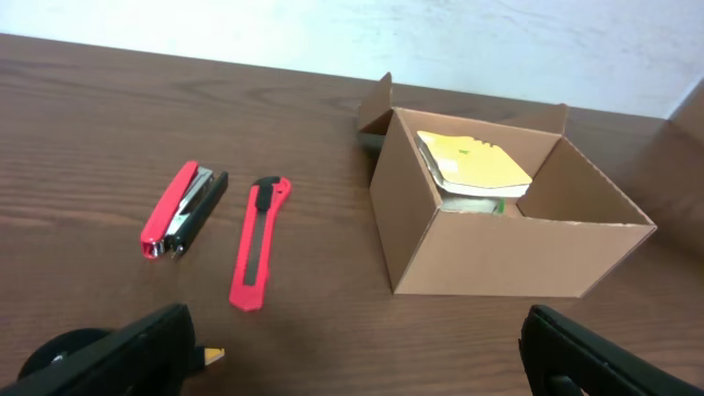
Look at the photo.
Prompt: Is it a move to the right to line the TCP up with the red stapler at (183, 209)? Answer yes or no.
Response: no

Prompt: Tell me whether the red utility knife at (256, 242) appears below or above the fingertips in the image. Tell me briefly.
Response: The red utility knife at (256, 242) appears above the fingertips in the image.

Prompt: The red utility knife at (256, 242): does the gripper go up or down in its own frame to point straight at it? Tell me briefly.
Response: Move the gripper down.

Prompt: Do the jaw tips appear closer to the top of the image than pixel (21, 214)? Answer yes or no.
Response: No.

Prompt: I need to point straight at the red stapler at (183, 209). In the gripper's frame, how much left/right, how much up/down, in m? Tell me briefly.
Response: Move 0.136 meters to the left and 0.060 meters down.

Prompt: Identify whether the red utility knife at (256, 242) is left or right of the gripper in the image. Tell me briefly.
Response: I'd say left.

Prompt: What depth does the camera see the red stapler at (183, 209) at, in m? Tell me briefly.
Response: Somewhere near 0.283 meters.

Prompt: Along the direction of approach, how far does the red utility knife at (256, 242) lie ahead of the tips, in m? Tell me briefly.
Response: Approximately 0.178 meters.

